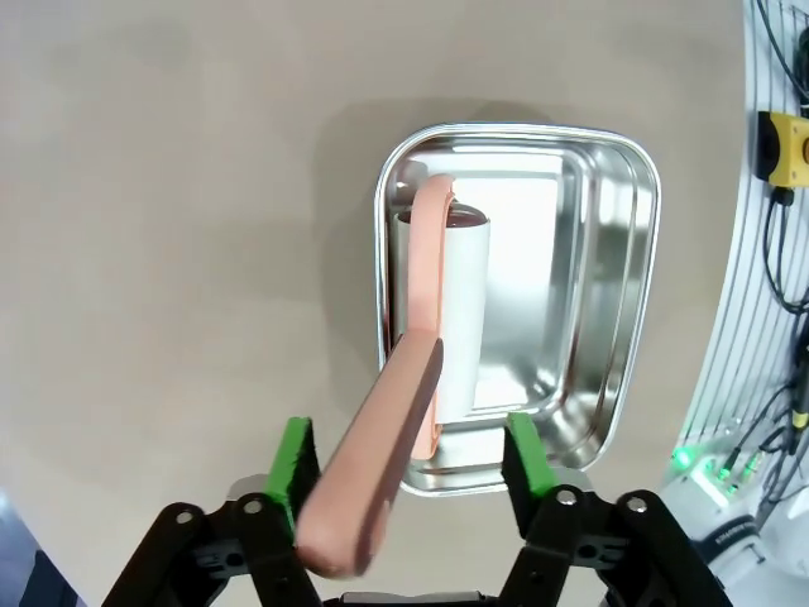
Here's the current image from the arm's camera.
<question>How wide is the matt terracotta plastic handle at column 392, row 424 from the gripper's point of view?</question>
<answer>2 cm</answer>
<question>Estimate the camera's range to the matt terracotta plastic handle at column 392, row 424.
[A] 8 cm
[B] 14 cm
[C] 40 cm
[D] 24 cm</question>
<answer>[B]</answer>
